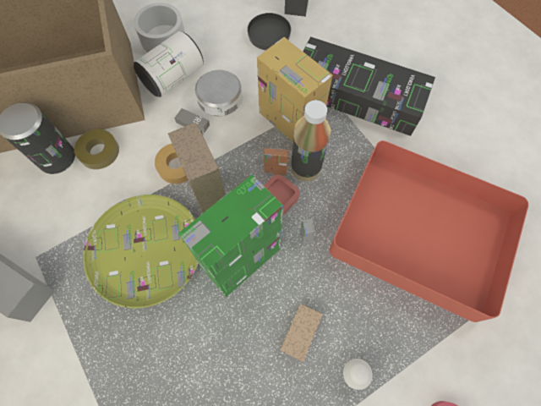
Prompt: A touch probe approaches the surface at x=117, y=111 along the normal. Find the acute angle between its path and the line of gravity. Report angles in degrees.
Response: 90 degrees

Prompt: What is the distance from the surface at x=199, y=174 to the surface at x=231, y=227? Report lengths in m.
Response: 0.101 meters

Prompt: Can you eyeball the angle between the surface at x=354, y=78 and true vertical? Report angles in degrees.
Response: 90 degrees

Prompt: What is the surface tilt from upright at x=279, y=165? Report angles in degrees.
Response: 0 degrees

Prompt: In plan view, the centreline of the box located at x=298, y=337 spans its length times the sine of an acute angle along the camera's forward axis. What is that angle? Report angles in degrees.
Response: 65 degrees

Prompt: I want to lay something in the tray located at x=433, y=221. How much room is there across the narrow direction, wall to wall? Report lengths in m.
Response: 0.201 meters

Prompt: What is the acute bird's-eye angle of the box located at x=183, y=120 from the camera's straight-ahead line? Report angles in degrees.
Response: 62 degrees

